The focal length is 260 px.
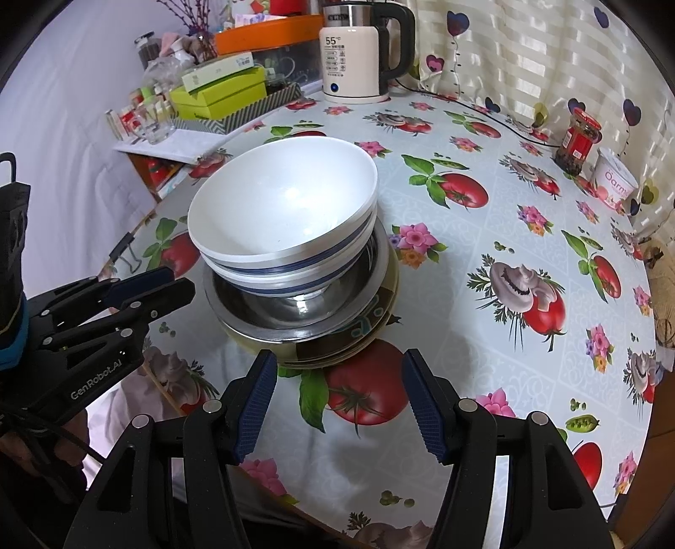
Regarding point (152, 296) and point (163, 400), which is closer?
point (152, 296)

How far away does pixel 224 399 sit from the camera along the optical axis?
0.080m

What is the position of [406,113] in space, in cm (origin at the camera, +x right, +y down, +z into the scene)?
(13.2, -33.2, 40.3)

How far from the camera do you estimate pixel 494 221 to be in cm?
25.1

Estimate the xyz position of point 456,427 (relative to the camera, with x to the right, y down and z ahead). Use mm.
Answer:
(39, 45, 69)

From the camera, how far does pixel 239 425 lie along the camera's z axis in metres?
0.070

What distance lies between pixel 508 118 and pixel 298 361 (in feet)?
2.211

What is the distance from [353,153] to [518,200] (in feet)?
0.869

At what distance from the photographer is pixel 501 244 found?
0.769 ft

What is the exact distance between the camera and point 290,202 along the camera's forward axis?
0.169 meters

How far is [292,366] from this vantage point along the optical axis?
17.1cm

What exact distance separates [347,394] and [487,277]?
164 millimetres

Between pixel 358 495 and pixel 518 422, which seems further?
pixel 358 495

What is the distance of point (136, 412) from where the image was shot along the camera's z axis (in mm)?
170

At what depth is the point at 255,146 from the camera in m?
0.364

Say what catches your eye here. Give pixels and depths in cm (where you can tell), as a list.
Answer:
- red-lidded jar (578, 142)
- steel bowl (262, 313): 15.6 cm
- yogurt tub (614, 182)

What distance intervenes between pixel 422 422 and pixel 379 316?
9.2 cm

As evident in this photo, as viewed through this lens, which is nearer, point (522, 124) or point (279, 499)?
point (279, 499)
